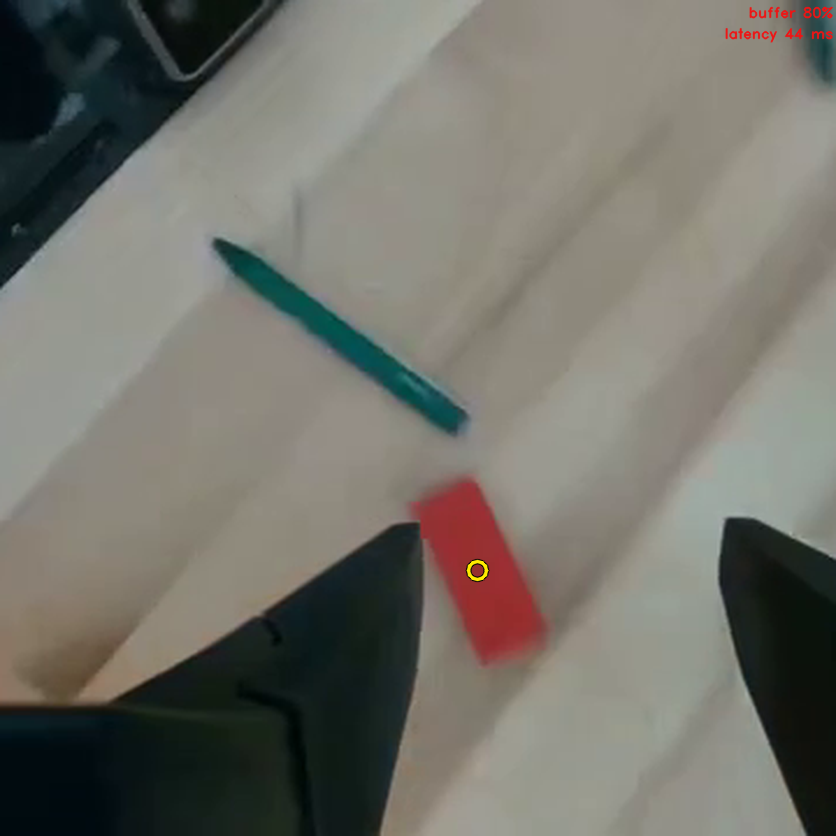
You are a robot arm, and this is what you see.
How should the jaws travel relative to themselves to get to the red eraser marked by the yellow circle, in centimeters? Should be 1.7 centimeters to the left, 5.5 centimeters down and 8.5 centimeters forward.
